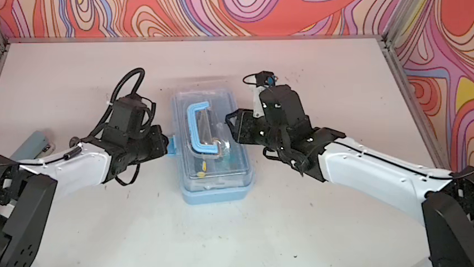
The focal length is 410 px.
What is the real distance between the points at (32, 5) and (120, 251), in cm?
72.3
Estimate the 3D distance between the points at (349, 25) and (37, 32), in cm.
96.6
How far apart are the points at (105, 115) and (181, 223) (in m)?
0.30
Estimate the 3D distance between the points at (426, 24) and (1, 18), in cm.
120.9
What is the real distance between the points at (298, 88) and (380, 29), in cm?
37.9
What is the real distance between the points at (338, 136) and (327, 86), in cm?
51.1
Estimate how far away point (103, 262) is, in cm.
84.7
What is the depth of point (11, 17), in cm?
121.2
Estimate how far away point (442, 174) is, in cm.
50.0
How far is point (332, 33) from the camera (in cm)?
128.3
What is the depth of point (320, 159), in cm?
62.9
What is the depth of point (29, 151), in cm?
93.4
